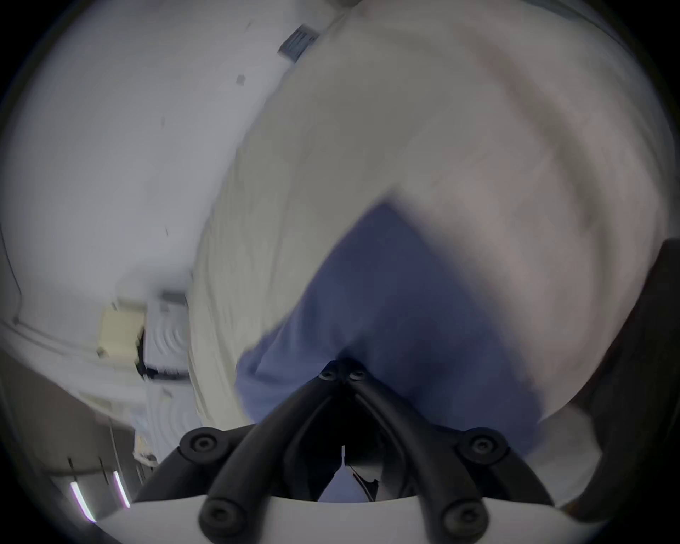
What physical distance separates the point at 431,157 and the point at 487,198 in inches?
2.11

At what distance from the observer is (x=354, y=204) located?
0.18 m

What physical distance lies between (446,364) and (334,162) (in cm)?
22.4

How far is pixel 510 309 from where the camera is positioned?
3.13 inches

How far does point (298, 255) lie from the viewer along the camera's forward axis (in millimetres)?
229

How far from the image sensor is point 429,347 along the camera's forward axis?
105 mm

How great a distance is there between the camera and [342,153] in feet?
0.66

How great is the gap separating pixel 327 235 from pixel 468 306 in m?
0.14

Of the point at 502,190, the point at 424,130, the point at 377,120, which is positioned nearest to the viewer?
the point at 502,190

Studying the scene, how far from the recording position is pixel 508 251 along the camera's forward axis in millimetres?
84

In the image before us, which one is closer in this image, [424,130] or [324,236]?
[424,130]

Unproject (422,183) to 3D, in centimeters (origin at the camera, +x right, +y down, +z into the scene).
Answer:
(5.8, -6.4, 12.7)

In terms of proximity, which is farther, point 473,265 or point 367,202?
point 367,202

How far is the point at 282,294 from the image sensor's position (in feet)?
0.80

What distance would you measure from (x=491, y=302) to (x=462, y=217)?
0.174ft

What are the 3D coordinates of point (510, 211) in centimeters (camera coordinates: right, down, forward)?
(9.4, -3.4, 8.3)

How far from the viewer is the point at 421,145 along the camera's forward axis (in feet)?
0.42

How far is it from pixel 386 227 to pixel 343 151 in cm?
12.4

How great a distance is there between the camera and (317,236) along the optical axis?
0.21 metres

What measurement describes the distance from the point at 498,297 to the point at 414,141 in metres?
0.13

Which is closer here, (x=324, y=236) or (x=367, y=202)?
(x=367, y=202)

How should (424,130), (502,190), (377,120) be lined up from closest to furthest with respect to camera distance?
(502,190)
(424,130)
(377,120)

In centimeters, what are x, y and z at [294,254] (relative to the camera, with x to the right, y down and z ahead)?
(-5.4, -2.2, 23.6)
